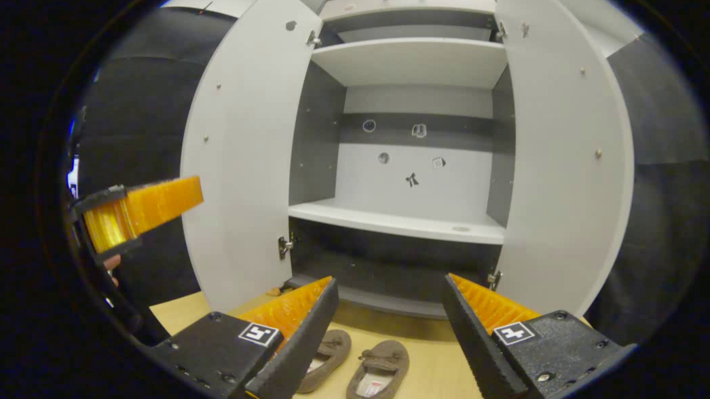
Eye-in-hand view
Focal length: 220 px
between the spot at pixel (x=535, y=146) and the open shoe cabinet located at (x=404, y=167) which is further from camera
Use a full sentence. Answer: Looking at the spot at pixel (x=535, y=146) and the open shoe cabinet located at (x=404, y=167), the one further back is the open shoe cabinet located at (x=404, y=167).
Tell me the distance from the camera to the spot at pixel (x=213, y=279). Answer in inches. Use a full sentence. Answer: The depth of the spot at pixel (x=213, y=279) is 11.8 inches.
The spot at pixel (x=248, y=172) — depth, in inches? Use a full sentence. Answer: The z-distance from the camera to the spot at pixel (x=248, y=172) is 14.3 inches.
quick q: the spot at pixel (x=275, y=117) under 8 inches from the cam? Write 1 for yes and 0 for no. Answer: 0
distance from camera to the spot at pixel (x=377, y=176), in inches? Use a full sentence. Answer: Measured from the camera, the spot at pixel (x=377, y=176) is 25.8 inches away.
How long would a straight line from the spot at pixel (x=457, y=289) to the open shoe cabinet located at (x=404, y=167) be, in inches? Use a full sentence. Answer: Between the spot at pixel (x=457, y=289) and the open shoe cabinet located at (x=404, y=167), the distance is 21.2 inches.
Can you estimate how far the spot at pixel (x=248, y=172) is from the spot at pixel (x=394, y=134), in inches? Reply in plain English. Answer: Straight-line distance, the spot at pixel (x=394, y=134) to the spot at pixel (x=248, y=172): 16.9 inches.
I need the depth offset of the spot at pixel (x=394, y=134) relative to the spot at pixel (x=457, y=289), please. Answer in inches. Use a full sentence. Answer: In this image, the spot at pixel (x=394, y=134) is behind the spot at pixel (x=457, y=289) by roughly 19.6 inches.
